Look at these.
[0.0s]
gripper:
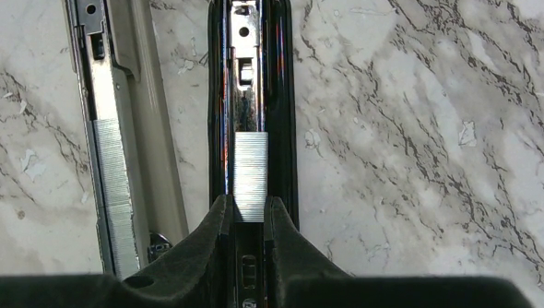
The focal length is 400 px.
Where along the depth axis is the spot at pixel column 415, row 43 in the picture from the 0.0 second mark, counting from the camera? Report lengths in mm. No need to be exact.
178 millimeters.

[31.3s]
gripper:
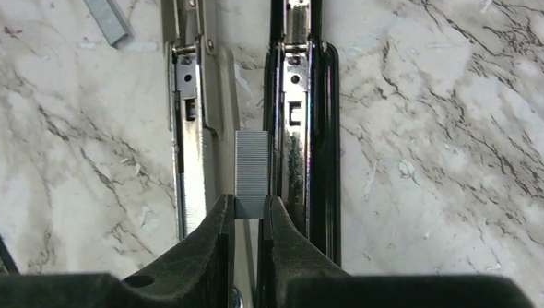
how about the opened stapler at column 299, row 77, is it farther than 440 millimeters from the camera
No.

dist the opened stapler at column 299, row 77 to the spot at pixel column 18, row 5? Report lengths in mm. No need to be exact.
198 millimeters.

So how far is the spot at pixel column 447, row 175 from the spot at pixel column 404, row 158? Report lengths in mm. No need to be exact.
21 millimeters.

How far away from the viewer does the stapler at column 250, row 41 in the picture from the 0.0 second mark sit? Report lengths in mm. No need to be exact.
167 millimeters.

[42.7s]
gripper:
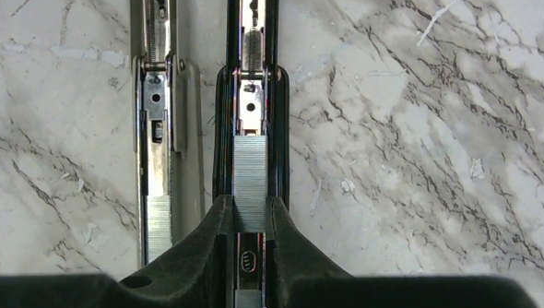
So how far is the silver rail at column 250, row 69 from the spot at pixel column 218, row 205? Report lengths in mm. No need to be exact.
79 millimeters.

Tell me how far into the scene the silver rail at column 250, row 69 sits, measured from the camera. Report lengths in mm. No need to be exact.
185 millimeters.

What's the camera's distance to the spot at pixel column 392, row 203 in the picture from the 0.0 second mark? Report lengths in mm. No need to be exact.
182 millimeters.

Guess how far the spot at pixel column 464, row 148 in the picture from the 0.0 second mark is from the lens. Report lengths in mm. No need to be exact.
178 millimeters.

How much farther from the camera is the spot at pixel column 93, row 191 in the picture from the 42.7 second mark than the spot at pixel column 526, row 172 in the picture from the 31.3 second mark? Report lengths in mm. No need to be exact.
33 millimeters.

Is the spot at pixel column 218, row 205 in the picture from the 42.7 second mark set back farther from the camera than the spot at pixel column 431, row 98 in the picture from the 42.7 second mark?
No.

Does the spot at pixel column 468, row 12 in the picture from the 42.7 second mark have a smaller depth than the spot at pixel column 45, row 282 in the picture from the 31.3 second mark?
No.

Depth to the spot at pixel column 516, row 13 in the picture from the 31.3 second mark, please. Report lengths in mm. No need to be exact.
187 millimeters.

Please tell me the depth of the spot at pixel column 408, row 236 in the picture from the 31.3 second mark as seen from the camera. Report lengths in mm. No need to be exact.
190 millimeters.

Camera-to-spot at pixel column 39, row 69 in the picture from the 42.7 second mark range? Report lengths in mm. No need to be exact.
214 millimeters.

